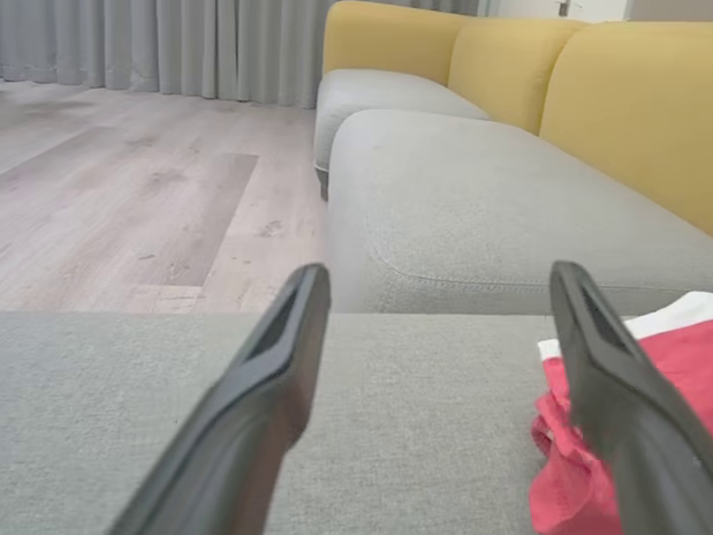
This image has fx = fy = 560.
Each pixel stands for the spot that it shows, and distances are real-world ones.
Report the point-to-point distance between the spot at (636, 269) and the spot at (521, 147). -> roughly 584 millimetres
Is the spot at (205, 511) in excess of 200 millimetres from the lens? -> nope
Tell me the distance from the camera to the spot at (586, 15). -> roughly 1945 millimetres
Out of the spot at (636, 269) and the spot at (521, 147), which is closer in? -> the spot at (636, 269)
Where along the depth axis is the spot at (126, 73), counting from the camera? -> roughly 3451 millimetres
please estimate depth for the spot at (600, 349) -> roughly 79 millimetres
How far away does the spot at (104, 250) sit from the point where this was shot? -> roughly 1387 millimetres
